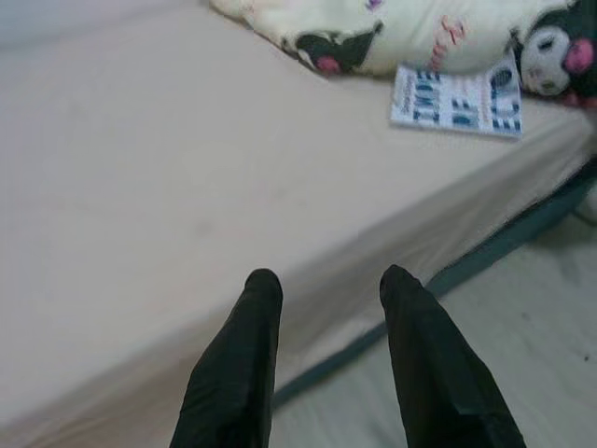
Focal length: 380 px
Seen from the camera, the surface at (406, 167) lies at a depth of 504 mm.
The camera's distance to the surface at (331, 294) comes out to 482 mm.
The range from the camera to the surface at (40, 424) is 364 mm.
Measured from the camera, the surface at (109, 300) is 409 mm away.
The distance between the lens and the surface at (173, 211) is 479 mm.
